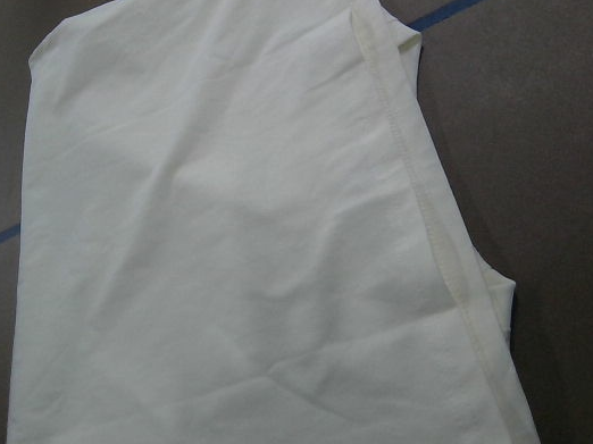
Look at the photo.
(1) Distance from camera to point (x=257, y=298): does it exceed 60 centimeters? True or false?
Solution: false
